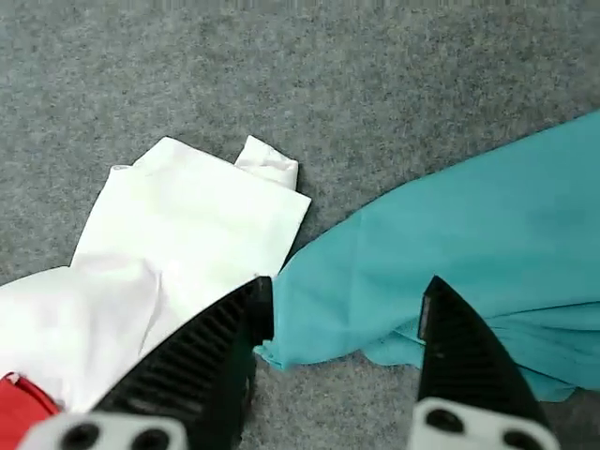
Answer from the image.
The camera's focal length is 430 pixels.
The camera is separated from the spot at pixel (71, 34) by 304 mm.
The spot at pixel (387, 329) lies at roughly 249 mm from the camera.
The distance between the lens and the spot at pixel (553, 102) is 245 mm.
